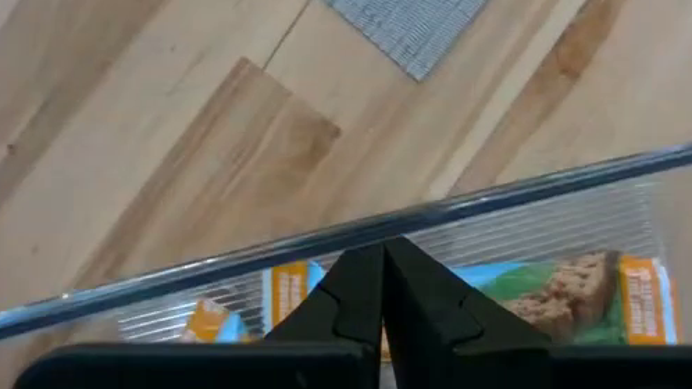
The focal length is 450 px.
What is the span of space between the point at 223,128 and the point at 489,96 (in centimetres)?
10.3

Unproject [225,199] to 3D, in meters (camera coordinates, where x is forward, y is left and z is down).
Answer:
(0.164, 0.044, 0.002)

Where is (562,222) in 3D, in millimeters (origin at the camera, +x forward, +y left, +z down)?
(176, -84, 11)

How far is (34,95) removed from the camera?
15.3 cm

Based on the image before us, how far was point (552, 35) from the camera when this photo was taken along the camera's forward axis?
6.95 inches

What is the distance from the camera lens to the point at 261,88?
16.3 cm

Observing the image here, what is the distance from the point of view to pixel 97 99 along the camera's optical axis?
0.511 ft

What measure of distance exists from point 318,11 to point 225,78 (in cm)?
4.2

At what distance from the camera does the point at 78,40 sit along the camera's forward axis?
0.154 meters

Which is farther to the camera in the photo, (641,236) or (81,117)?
(641,236)

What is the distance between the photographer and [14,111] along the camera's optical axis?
152 mm

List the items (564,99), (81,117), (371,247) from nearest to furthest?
(371,247) < (81,117) < (564,99)

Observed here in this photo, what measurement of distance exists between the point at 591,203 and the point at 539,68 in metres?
0.058

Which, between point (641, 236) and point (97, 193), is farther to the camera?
point (641, 236)

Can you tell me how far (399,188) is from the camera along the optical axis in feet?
0.563

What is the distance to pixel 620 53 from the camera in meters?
0.180

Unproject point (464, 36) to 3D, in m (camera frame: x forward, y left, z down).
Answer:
(0.172, -0.046, -0.061)

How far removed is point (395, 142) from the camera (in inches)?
6.72

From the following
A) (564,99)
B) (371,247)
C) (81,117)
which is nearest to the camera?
(371,247)

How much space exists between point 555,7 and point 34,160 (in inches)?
8.00

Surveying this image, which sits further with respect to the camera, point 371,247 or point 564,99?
point 564,99

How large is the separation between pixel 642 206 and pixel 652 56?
0.062 metres

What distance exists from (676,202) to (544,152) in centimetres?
6.3
